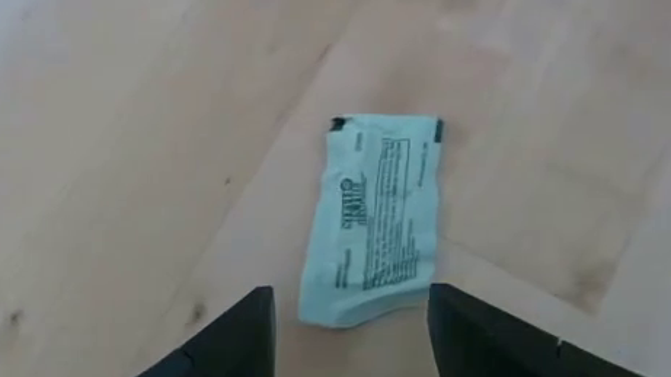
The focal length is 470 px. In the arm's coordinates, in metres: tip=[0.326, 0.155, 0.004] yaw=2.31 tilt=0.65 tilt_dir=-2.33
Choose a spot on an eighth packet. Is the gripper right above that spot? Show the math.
Eighth packet: at (373, 219)
Spot straight below the gripper: (348, 300)
Error right in the picture: about 0.007 m
Error up in the picture: about 0.019 m
Picture right, in the arm's axes = (cos(yaw), sin(yaw)) = (cos(2.31), sin(2.31)) = (-0.674, 0.739)
Picture up, in the arm's axes = (-sin(yaw), cos(yaw)) = (-0.739, -0.674)
Move = error right * picture right + error up * picture up = 0.007 * (-0.674, 0.739) + 0.019 * (-0.739, -0.674) = (-0.019, -0.008) m
New position = tip + move = (0.326, 0.155) + (-0.019, -0.008) = (0.307, 0.147) m
Length of the move = sqrt((-0.019)^2 + (-0.008)^2) = 0.021 m
Lined up (within 0.02 m)? 0.021 >= 0.02, so no
